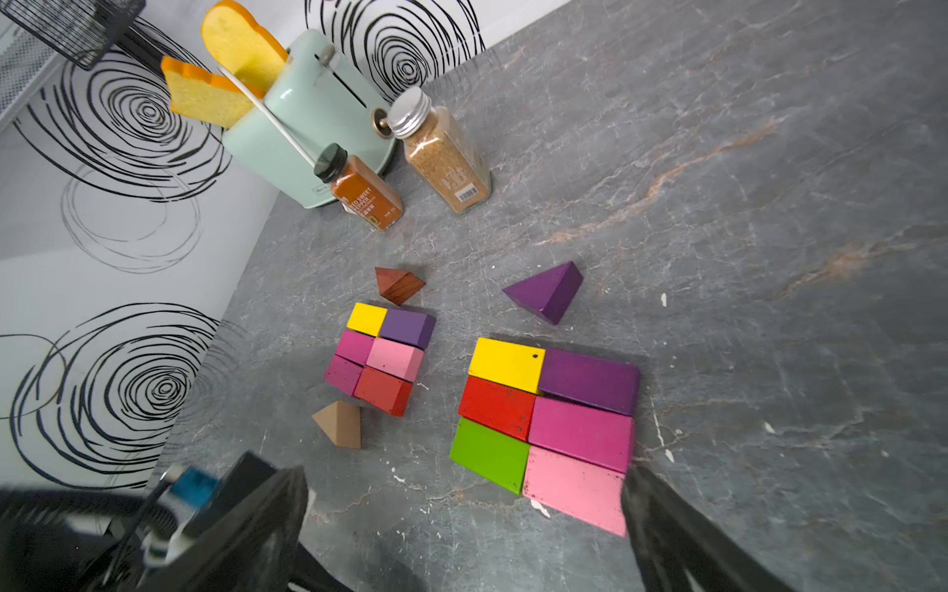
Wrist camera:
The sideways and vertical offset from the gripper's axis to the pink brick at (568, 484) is 61 millimeters to the right and 95 millimeters down.
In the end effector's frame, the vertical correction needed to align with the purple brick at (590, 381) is 54 millimeters down.
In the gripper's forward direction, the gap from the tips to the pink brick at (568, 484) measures 68 millimeters.
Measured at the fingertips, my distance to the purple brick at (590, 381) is 144 millimeters.
